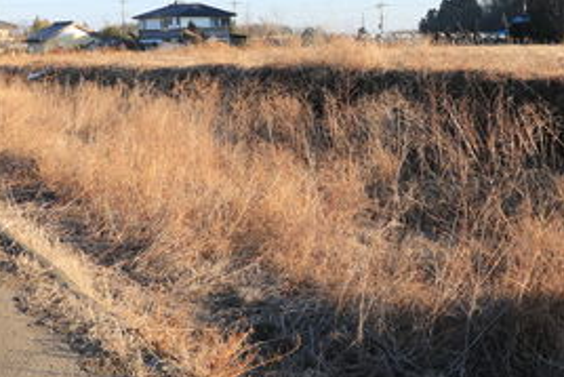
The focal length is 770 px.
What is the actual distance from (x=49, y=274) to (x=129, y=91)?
11.5 metres

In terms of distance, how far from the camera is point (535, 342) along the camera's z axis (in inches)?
165

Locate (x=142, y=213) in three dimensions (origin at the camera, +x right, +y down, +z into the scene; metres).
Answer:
(-1.31, 0.22, 7.56)

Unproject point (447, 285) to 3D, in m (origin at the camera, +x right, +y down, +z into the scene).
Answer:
(0.98, 0.57, 4.57)

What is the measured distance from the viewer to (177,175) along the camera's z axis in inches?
331

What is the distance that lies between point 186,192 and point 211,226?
1.23 m

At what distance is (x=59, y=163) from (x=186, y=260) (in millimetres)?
4923

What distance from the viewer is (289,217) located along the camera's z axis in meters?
6.40

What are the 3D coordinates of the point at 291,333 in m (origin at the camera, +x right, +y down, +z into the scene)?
(0.07, 0.85, 4.71)

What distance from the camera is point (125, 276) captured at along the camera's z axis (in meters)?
6.05

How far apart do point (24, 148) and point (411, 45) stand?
7.88 m

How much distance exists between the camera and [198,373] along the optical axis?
3965mm

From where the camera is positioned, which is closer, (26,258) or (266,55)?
(26,258)

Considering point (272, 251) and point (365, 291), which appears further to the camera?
point (272, 251)

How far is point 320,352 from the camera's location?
4.39 metres

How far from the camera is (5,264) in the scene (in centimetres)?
645

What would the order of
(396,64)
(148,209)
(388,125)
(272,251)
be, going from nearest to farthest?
(272,251) < (148,209) < (388,125) < (396,64)

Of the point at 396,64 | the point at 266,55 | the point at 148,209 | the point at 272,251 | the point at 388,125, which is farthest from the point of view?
the point at 266,55

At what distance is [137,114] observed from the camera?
502 inches

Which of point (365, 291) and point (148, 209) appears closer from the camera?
point (365, 291)

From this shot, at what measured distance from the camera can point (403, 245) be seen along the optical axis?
5.79m

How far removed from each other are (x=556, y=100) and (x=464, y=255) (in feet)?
12.7

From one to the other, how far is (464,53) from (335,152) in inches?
209
